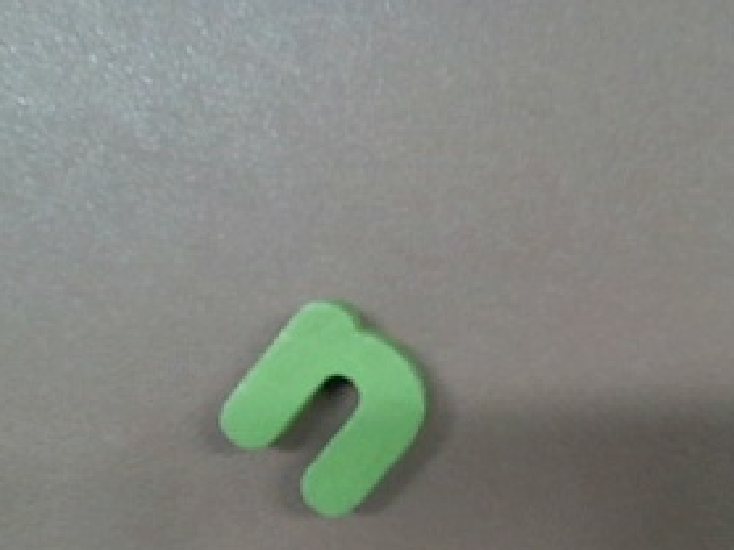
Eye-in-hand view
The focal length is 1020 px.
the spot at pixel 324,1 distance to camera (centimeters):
14.7
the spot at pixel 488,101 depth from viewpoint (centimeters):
14.4
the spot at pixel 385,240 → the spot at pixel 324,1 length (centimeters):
3.4
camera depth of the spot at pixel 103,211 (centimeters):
15.0
